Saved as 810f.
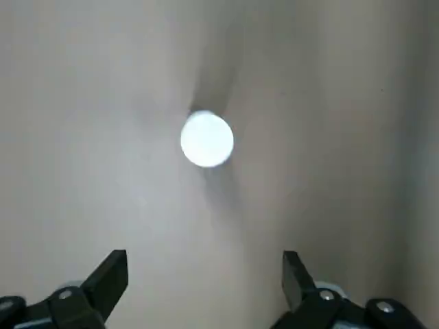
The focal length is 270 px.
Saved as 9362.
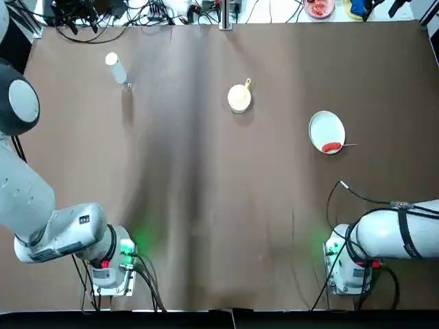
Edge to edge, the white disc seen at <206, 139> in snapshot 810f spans 2.5 in.
